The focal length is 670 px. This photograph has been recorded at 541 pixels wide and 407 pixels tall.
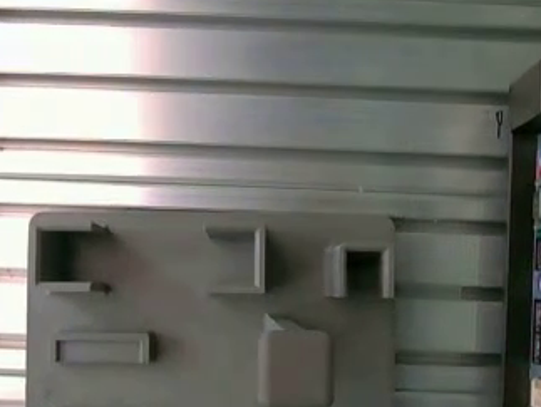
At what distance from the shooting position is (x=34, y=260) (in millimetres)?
351

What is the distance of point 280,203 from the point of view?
406 mm

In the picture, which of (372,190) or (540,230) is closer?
(540,230)

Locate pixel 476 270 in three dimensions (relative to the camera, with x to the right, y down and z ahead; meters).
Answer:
(0.124, 0.041, 0.406)

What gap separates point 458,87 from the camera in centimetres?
41.9

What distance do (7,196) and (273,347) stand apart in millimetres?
228

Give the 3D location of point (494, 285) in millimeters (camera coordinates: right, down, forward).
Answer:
(136, 50, 405)

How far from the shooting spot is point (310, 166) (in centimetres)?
41.0

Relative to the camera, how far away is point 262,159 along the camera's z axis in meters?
0.410

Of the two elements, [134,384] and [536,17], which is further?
[536,17]

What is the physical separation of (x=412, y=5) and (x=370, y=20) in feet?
0.090

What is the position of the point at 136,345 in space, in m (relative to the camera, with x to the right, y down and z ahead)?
(-0.078, 0.082, 0.376)

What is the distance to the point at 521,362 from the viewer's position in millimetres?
383

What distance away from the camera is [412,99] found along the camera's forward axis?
1.377ft

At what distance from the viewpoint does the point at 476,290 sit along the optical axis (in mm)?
405

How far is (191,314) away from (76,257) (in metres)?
0.077

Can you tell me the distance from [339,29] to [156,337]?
21.8 centimetres

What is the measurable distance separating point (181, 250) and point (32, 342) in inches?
4.10

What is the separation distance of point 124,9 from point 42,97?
0.244 ft

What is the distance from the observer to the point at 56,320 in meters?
0.384
